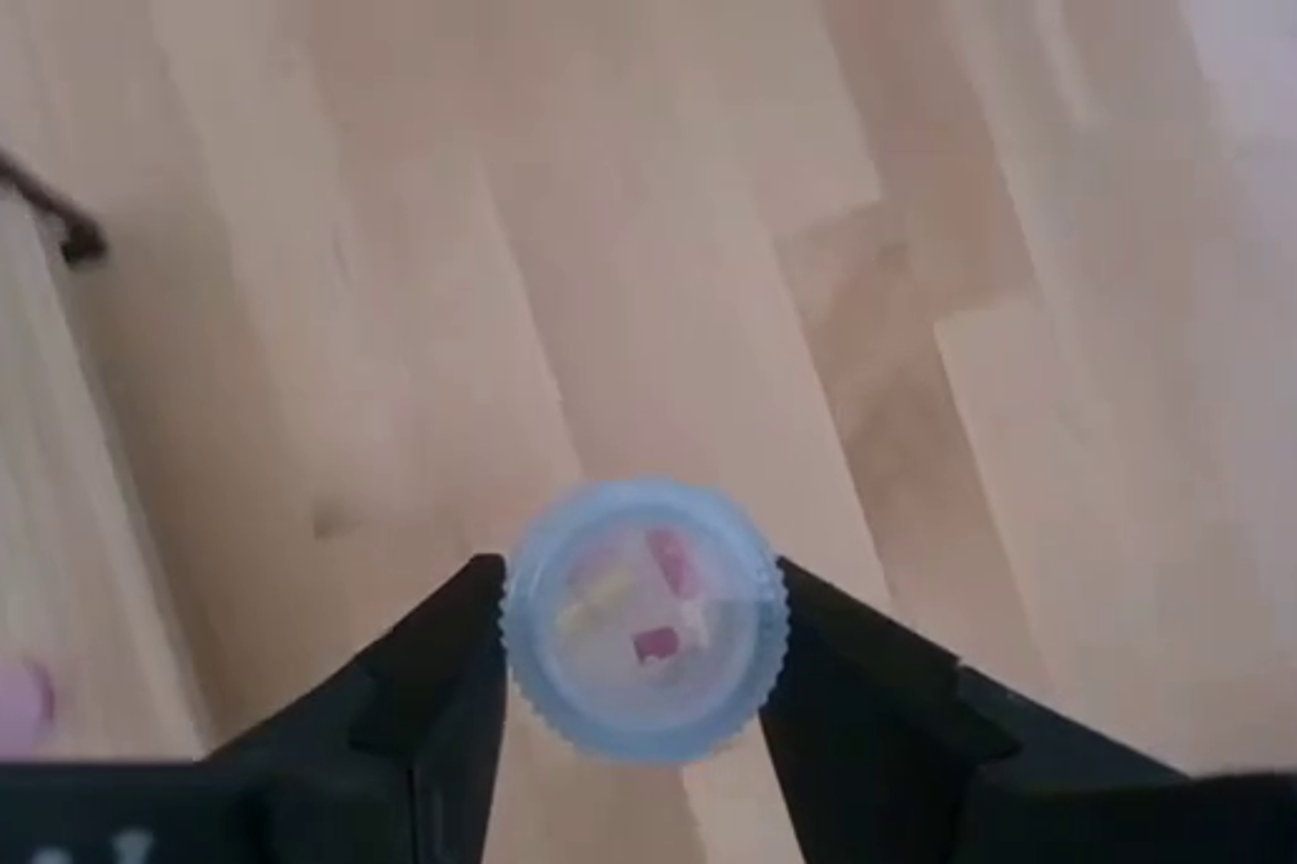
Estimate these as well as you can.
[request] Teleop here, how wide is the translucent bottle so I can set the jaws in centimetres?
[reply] Somewhere near 3 centimeters.
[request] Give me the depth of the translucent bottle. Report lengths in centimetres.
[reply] Approximately 9 centimeters.
